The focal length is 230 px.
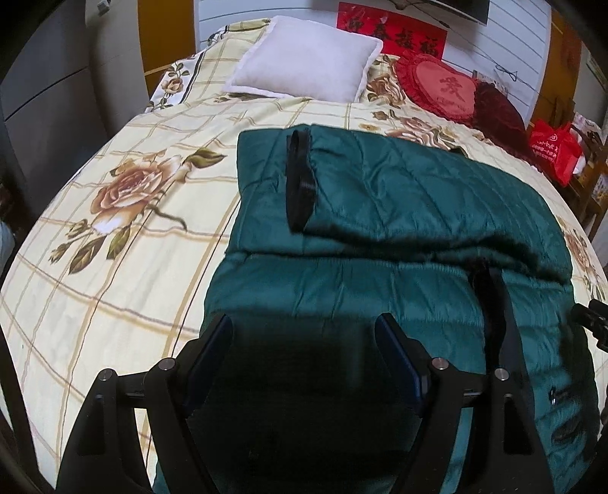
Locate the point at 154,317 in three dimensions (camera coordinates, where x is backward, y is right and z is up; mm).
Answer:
(-158, -122, -51)

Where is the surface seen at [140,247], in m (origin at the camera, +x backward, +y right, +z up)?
(-0.199, -0.170, 0.007)

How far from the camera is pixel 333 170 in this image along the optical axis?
151mm

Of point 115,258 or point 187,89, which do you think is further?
point 187,89

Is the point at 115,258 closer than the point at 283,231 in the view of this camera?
No

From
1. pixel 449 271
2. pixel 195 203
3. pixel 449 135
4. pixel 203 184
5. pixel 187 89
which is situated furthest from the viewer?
pixel 187 89

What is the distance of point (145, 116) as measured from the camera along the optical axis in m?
0.412

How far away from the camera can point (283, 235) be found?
0.161 metres

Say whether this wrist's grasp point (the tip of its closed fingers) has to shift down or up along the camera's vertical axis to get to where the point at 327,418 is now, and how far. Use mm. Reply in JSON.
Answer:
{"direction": "down", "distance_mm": 52}

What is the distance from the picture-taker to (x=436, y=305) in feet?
0.471

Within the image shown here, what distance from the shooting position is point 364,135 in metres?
0.190

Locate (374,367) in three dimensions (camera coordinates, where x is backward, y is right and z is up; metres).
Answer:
(-0.119, 0.040, -0.065)

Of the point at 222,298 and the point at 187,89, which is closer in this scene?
the point at 222,298

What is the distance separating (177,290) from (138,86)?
1378 millimetres

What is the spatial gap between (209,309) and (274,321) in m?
0.046

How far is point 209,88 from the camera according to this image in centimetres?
57.7

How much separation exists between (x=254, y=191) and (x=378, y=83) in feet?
2.698

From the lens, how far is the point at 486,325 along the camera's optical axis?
133 millimetres

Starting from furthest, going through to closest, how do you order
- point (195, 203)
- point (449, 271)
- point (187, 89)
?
point (187, 89), point (195, 203), point (449, 271)

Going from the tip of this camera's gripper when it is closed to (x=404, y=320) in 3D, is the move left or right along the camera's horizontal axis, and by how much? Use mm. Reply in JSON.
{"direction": "right", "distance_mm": 65}

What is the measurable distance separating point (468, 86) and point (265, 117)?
93.8 cm

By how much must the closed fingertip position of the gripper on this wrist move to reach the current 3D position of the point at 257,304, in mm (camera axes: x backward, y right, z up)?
(-12, -29, 4)

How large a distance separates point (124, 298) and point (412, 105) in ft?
3.381

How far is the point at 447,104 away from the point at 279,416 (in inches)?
42.05

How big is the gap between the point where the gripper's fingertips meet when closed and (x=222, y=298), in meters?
0.056

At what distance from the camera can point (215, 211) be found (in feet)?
0.768

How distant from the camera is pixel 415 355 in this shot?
0.073 m
